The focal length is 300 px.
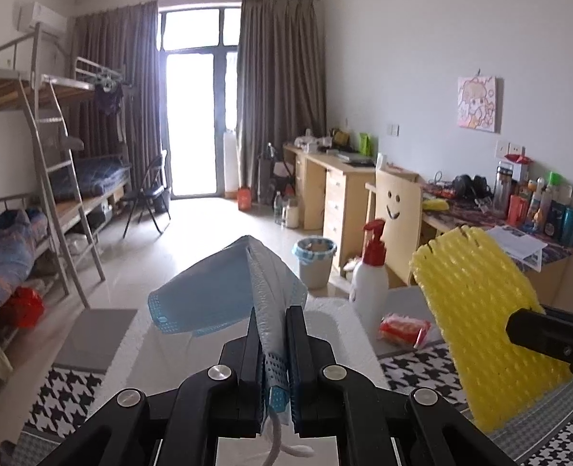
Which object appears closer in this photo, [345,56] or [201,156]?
[345,56]

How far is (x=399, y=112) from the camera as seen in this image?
203.7cm

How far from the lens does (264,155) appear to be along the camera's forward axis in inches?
129.19

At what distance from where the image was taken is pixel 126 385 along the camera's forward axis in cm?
14.7

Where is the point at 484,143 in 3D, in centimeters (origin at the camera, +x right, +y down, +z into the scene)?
(105.8, -48.0, 127.0)

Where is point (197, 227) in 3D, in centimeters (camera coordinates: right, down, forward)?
(-89.6, -5.7, 291.2)

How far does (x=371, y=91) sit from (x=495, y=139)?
1496mm

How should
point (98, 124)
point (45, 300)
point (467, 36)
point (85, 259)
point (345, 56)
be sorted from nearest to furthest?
point (467, 36) → point (45, 300) → point (85, 259) → point (345, 56) → point (98, 124)

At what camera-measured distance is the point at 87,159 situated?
2.95 metres

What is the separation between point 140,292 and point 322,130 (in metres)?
2.94

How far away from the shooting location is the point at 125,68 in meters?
2.85

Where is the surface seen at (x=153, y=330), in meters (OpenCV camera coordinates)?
(-0.103, 0.076, 0.205)

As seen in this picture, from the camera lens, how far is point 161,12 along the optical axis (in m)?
2.83

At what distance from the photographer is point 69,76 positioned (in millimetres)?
2662

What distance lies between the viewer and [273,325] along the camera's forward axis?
0.10 metres

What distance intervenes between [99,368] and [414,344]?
18.19 inches

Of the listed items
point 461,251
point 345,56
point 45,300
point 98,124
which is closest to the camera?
point 461,251

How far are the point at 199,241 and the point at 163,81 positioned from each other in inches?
87.30

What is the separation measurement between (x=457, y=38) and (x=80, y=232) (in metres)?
3.09

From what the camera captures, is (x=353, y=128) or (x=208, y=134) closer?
(x=353, y=128)

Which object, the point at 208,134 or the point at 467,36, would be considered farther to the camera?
the point at 208,134

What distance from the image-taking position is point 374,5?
6.597ft

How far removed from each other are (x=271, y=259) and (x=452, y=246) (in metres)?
0.10
